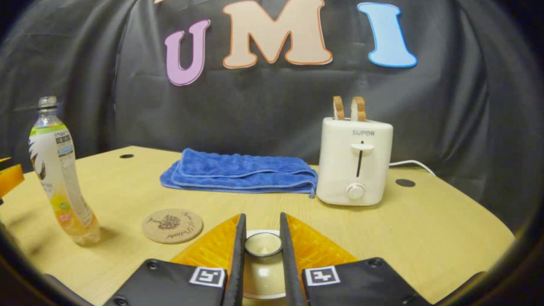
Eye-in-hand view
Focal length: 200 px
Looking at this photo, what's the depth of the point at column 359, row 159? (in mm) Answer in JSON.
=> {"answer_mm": 319}
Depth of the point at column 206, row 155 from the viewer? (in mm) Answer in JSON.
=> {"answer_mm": 539}
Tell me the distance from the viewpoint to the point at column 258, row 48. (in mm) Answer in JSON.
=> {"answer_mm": 602}
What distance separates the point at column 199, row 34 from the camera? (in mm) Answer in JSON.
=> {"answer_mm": 635}
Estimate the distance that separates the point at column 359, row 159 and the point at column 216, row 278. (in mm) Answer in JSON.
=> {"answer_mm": 317}
